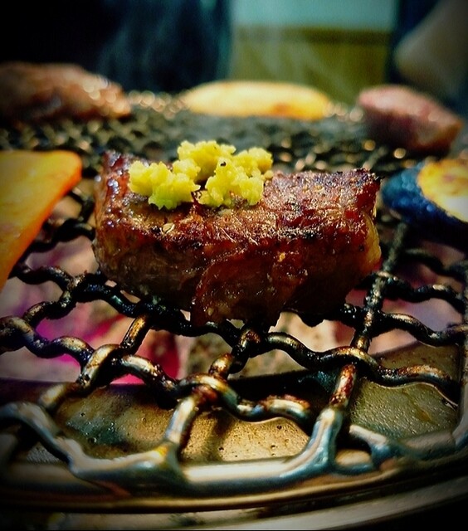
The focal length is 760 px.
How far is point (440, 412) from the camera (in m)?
0.12
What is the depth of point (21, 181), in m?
0.18
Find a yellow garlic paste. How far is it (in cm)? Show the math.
Pixel: (203, 175)
Edges: (129, 183), (271, 170)
Apparent span = sqrt((271 - 129)^2 + (183 - 170)^2) = 143 px
Real span: about 2.7 cm
Distance = focal length * real span / apparent span = 760 * 2.7 / 143 = 14.3 cm
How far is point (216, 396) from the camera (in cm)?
11.7
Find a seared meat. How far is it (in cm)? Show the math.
Pixel: (240, 246)
Edges: (93, 246), (377, 243)
Apparent span = sqrt((377 - 93)^2 + (246 - 243)^2) = 284 px
Real span: about 5.1 cm
Distance = focal length * real span / apparent span = 760 * 5.1 / 284 = 13.6 cm
